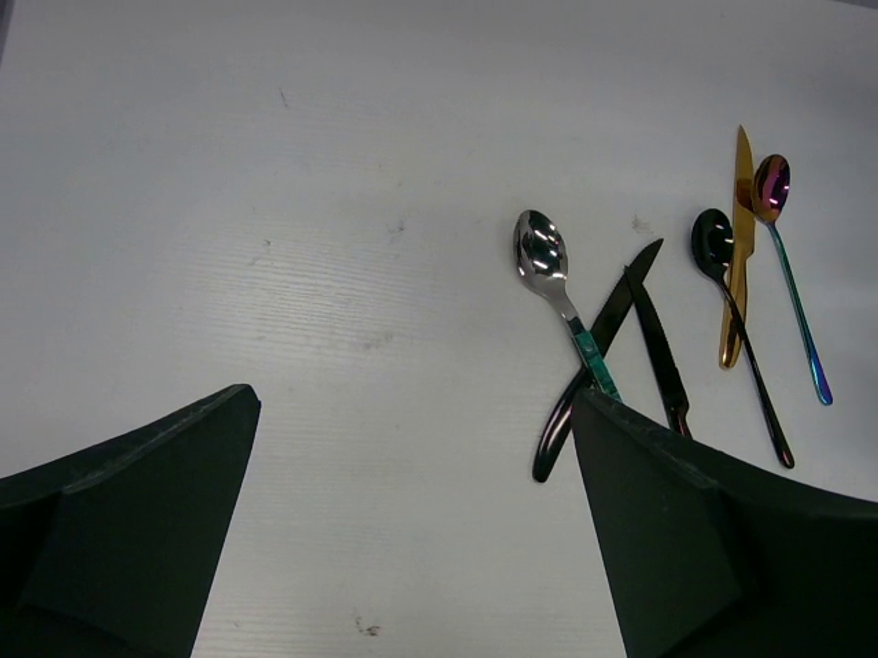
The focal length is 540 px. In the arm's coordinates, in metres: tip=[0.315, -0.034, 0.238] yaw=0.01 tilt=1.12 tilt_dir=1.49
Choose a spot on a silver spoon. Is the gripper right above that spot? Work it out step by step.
Silver spoon: pixel (538, 247)
Where the gripper would land: (366, 437)
Error right in the picture ≈ 0.115 m
Error up in the picture ≈ 0.135 m
Picture right, in the arm's axes = (cos(yaw), sin(yaw)) = (cos(0.01), sin(0.01)) = (1.000, 0.010)
Picture up, in the arm's axes = (-sin(yaw), cos(yaw)) = (-0.010, 1.000)
Move = error right × picture right + error up × picture up = 0.115 × (1.000, 0.010) + 0.135 × (-0.010, 1.000) = (0.114, 0.136) m
Goal = tip + move = (0.315, -0.034) + (0.114, 0.136) = (0.429, 0.102) m
Length of the move = √(0.114² + 0.136²) = 0.177 m
Lined up (within 0.02 m)? 0.177 ≥ 0.02, so no
